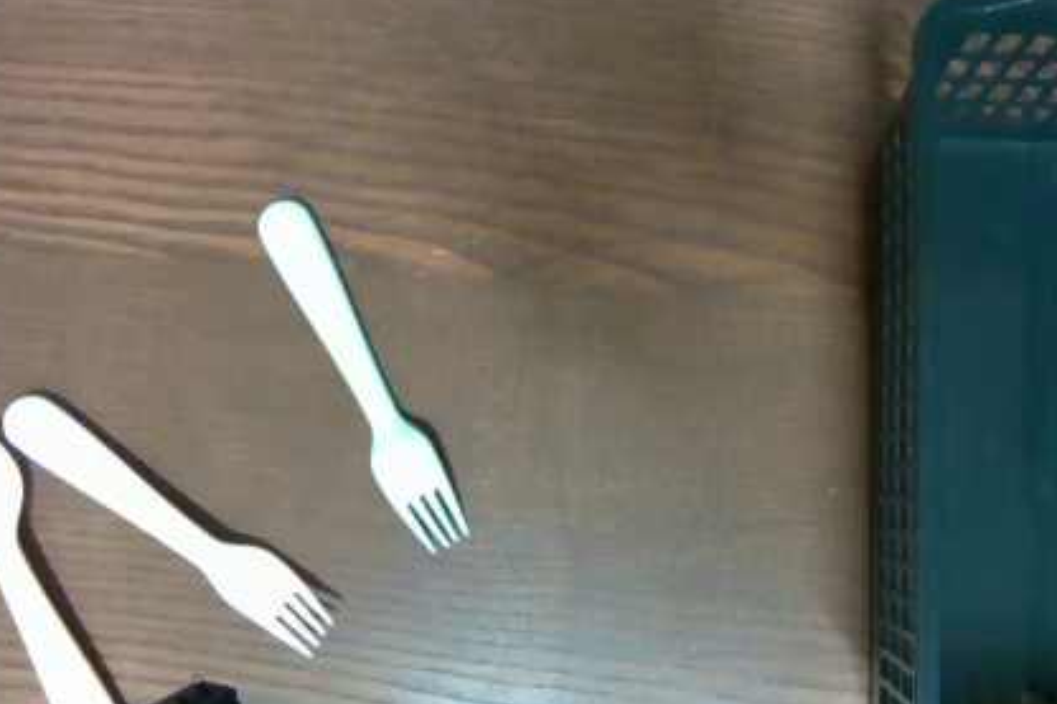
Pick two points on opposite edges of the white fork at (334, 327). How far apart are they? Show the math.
True size ≈ 16.1 cm
Edge pixels: (270, 204), (447, 544)
Size in the image = √((447 - 270)² + (544 - 204)²) = 383 px
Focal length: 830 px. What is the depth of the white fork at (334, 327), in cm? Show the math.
Distance = focal length × true size / size in the image = 830 × 16.1 / 383 = 34.9 cm
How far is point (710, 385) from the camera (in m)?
0.35
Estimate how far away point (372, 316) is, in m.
0.35
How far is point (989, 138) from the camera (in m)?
0.36
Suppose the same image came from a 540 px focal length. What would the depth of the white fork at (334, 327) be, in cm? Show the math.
Distance = focal length × true size / size in the image = 540 × 16.1 / 383 = 22.7 cm
